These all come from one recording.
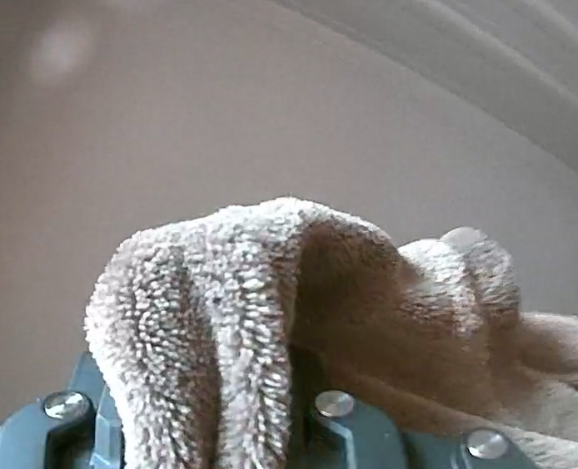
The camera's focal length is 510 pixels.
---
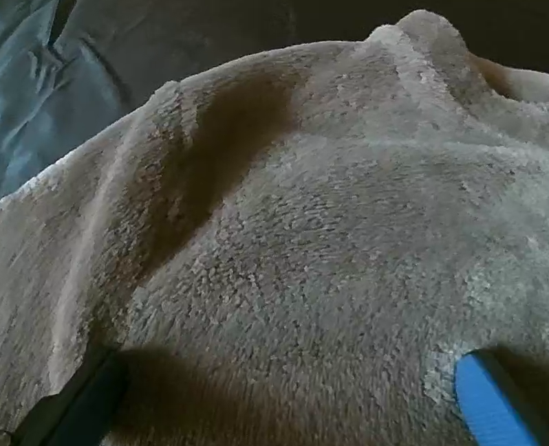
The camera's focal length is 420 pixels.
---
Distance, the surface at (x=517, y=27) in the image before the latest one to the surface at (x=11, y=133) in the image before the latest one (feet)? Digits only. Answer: 7.2
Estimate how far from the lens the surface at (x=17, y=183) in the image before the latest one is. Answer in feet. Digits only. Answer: 5.8
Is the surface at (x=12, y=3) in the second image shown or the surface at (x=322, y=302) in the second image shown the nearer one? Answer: surface at (x=322, y=302) in the second image shown
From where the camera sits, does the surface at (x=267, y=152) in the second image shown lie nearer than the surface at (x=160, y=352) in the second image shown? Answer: Nope.
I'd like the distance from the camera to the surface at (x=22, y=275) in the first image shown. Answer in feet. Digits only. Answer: 5.6
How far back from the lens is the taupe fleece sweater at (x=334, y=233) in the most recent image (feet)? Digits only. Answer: 0.4
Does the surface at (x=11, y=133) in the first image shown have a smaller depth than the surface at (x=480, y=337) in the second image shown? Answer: Nope.
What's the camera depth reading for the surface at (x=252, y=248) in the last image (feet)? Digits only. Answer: 0.4
